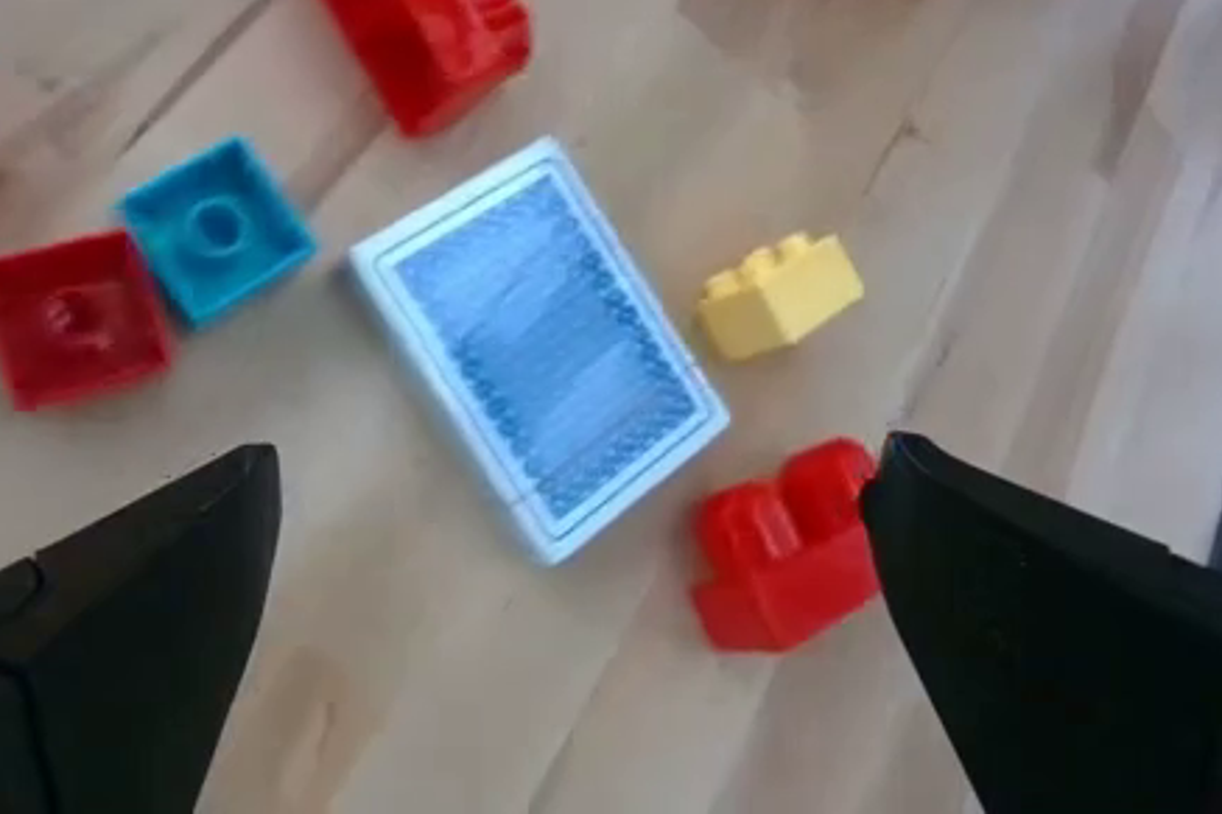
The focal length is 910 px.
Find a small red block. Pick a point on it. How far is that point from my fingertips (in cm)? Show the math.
Where the fingertips would meet: pixel (575, 477), depth ~ 11.0 cm
Small red block: pixel (71, 300), depth ~ 18.9 cm
Ahead = object depth - fingertip depth = 18.9 - 11.0 = 7.9 cm
Right of the fingertips ~ -9.8 cm
Down from the fingertips ~ -2.3 cm
Straight-line distance = sqrt(ahead**2 + right**2 + down**2) = sqrt(7.9**2 + (-9.8)**2 + (-2.3)**2) = 12.8 cm
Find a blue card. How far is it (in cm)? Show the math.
Pixel: (543, 351)
Edge pixels: (446, 196), (637, 499)
Apparent span = sqrt((637 - 446)**2 + (499 - 196)**2) = 358 px
Physical span ~ 8.9 cm
Distance from the camera = focal length * physical span / apparent span = 910 * 8.9 / 358 = 22.6 cm
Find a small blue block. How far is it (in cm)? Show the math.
Pixel: (219, 230)
Edge pixels: (153, 269), (280, 187)
Apparent span = sqrt((280 - 153)**2 + (269 - 187)**2) = 151 px
Physical span ~ 3.3 cm
Distance from the camera = focal length * physical span / apparent span = 910 * 3.3 / 151 = 19.9 cm
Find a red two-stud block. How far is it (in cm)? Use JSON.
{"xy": [437, 32], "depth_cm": 21.7}
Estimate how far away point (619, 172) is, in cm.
26.7
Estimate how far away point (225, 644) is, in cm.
9.0
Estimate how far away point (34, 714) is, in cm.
6.0
